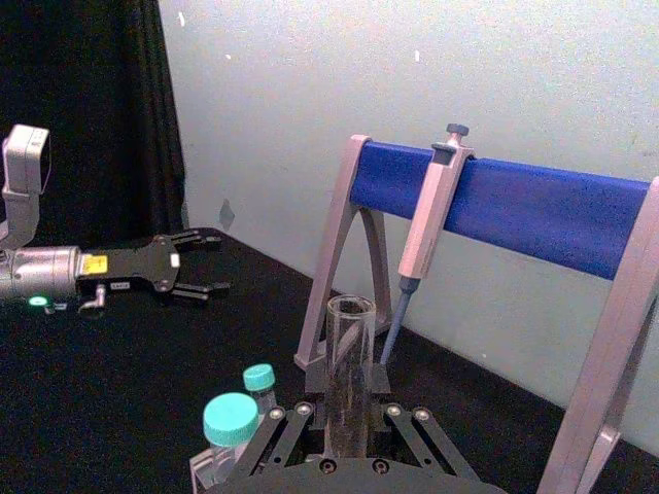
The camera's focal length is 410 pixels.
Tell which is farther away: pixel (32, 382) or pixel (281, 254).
pixel (281, 254)

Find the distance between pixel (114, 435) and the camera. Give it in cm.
39.4 cm

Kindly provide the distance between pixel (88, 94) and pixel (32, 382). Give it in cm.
66.8 cm

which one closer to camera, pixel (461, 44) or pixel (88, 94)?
pixel (461, 44)

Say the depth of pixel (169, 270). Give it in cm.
43.4 cm

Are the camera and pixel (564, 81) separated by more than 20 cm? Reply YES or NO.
YES

